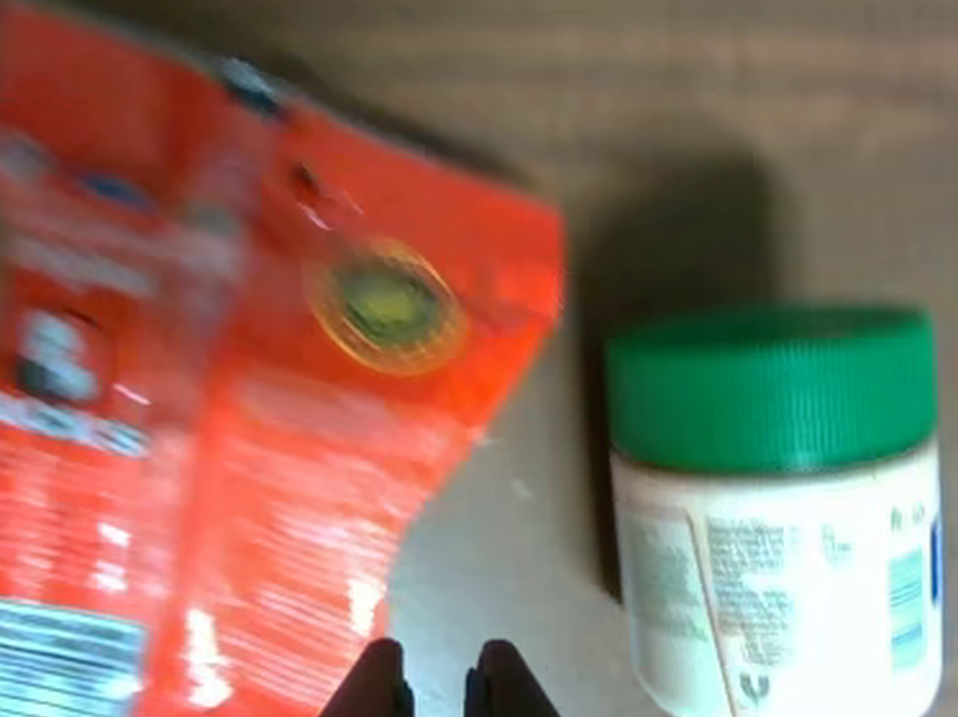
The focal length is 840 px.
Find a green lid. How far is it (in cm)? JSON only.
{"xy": [764, 387], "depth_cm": 15.2}
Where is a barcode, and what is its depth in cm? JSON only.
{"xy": [905, 572], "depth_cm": 15.6}
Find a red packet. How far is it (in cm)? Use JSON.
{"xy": [280, 288], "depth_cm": 15.3}
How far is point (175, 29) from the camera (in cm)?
16.7
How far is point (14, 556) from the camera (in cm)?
15.8
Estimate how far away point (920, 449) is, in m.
0.16
